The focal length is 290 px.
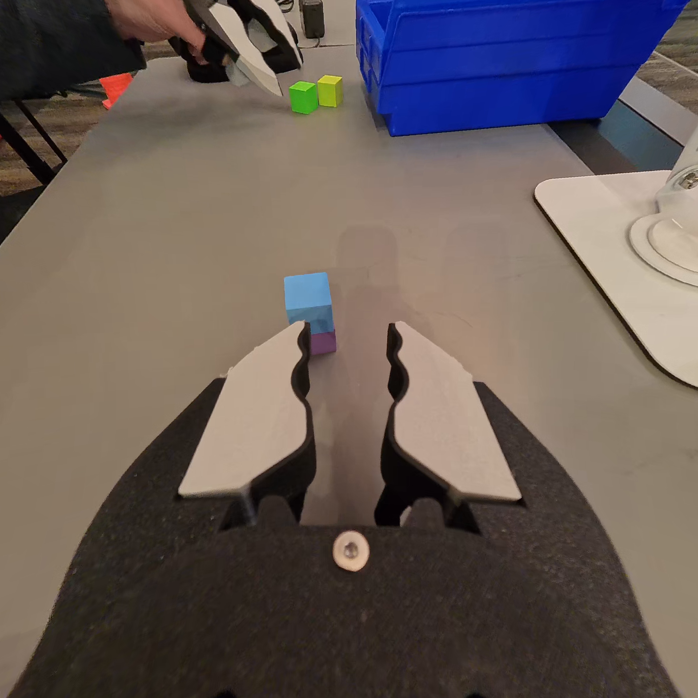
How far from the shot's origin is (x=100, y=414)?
0.182 metres

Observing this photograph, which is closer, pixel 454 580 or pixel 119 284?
pixel 454 580

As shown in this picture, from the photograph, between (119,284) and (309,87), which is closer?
(119,284)

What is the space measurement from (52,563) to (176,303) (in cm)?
16.3

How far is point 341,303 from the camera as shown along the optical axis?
222 millimetres

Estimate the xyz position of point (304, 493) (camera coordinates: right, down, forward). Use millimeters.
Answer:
(-24, 76, 155)

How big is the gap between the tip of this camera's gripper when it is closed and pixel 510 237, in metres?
0.198

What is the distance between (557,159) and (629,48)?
121mm

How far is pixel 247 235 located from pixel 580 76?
39.5 cm

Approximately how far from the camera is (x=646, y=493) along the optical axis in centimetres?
15.0

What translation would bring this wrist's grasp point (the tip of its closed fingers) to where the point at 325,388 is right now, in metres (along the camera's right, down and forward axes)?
(-0.016, 0.035, 0.044)

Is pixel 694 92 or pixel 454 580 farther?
pixel 694 92

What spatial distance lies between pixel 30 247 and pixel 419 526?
38.9 centimetres

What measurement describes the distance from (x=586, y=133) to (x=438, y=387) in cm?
44.3

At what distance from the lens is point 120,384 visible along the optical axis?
192 millimetres

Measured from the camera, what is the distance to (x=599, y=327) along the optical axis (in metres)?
0.204

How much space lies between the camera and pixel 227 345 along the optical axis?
20.5cm

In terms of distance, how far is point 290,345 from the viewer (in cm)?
10.7

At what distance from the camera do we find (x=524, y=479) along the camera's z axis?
0.213ft

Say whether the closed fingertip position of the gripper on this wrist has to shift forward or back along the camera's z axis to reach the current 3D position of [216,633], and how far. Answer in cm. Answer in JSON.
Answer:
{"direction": "back", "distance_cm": 10.2}

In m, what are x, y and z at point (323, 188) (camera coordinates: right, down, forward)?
(-0.027, -0.165, 0.301)

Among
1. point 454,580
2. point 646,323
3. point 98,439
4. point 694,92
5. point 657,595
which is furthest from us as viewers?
point 694,92

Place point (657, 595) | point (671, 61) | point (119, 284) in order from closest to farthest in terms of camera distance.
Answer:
point (657, 595) < point (119, 284) < point (671, 61)

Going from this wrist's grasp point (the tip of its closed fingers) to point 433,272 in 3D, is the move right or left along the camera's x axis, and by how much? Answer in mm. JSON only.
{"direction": "right", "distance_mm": 68}

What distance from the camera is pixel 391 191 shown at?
296 mm

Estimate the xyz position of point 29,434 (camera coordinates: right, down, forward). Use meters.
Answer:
(-0.192, 0.052, 0.176)

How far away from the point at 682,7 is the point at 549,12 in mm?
130
